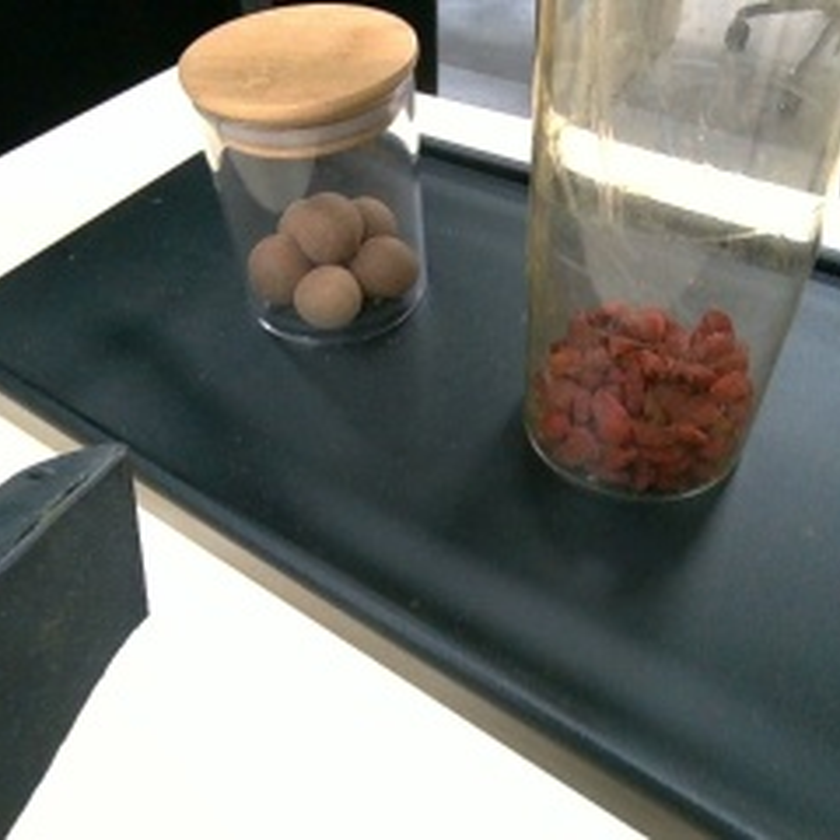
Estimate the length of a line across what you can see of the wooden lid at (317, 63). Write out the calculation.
Real span ≈ 6.4 cm
Opposite edges: (180, 79), (413, 53)
Apparent span = √((413 − 180)² + (79 − 53)²) = 234 px
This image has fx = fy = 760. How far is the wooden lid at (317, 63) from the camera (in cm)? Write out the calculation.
Distance from the camera = focal length × real span ÷ apparent span = 760 × 6.4 ÷ 234 = 20.8 cm
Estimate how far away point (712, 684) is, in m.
0.175
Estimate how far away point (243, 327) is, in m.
0.269
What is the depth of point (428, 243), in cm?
29.5
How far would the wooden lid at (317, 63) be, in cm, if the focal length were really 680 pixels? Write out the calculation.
Distance from the camera = focal length × real span ÷ apparent span = 680 × 6.4 ÷ 234 = 18.6 cm
